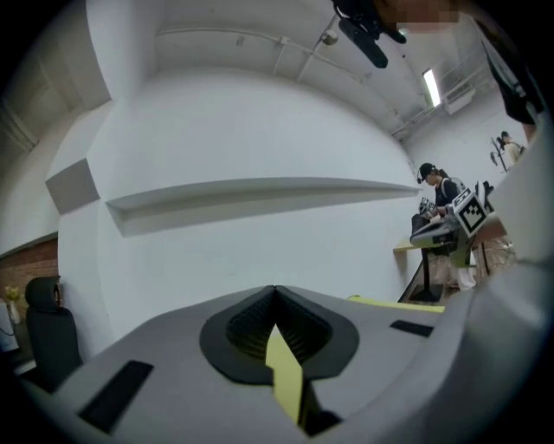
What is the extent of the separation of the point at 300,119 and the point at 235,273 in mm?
1244

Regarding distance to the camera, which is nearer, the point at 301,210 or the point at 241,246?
the point at 241,246

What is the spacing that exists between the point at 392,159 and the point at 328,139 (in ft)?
5.320

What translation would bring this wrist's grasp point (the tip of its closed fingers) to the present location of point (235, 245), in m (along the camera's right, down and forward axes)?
(-0.227, 0.068, 0.560)

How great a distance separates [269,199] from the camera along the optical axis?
795 mm

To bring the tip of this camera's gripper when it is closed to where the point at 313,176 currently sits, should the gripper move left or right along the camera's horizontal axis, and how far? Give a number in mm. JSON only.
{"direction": "right", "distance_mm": 226}

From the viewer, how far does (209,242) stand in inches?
24.78

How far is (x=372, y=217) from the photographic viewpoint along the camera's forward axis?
3.706ft

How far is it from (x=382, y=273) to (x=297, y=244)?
1.003 metres

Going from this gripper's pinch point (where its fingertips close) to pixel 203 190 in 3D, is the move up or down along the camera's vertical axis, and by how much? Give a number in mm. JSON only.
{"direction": "up", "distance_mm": 214}

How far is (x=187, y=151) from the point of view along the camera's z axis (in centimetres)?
53.5

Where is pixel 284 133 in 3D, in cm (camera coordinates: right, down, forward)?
(5.6, -61.9, 79.7)

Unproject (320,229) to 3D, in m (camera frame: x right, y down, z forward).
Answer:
(0.306, 0.045, 0.873)

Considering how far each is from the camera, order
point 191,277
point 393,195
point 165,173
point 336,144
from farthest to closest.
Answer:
1. point 393,195
2. point 336,144
3. point 191,277
4. point 165,173

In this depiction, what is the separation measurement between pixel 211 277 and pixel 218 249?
0.481 ft

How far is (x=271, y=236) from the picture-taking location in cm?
74.8

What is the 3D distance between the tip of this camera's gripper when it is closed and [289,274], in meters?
0.672

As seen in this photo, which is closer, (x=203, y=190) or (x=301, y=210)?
(x=203, y=190)

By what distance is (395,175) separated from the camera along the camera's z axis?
1435 millimetres

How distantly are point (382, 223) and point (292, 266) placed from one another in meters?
1.155

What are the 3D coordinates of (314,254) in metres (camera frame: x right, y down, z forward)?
(0.248, 0.205, 0.814)

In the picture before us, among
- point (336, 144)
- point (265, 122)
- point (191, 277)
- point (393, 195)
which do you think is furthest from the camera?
point (393, 195)

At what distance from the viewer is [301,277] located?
0.750 metres

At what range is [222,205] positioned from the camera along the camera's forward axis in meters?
0.693

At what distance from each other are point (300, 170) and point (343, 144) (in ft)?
2.318

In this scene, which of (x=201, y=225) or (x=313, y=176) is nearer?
(x=201, y=225)

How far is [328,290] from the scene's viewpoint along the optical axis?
2.581 feet
